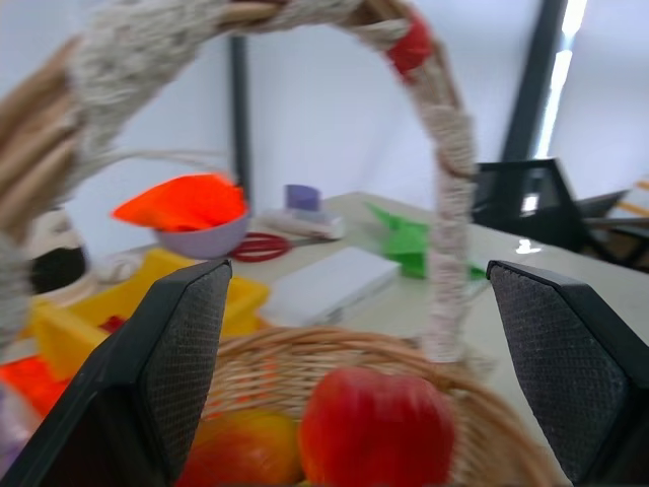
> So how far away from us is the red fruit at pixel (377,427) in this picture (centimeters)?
The depth is 16 centimeters.
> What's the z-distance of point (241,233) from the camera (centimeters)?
54 centimeters from the camera.
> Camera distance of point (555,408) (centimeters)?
It's 8 centimeters away.
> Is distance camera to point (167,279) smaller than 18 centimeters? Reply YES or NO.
YES
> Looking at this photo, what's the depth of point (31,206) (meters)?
0.09 meters.
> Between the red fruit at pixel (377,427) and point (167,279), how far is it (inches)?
The distance is about 4 inches.
